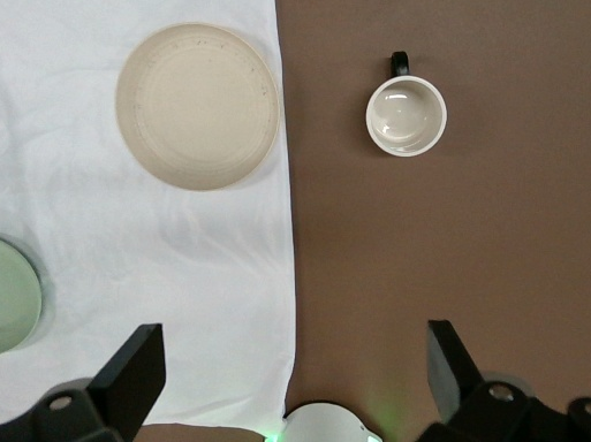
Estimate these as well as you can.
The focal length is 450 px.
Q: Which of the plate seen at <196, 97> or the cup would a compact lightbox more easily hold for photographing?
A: the cup
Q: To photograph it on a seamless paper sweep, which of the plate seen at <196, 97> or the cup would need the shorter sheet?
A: the cup
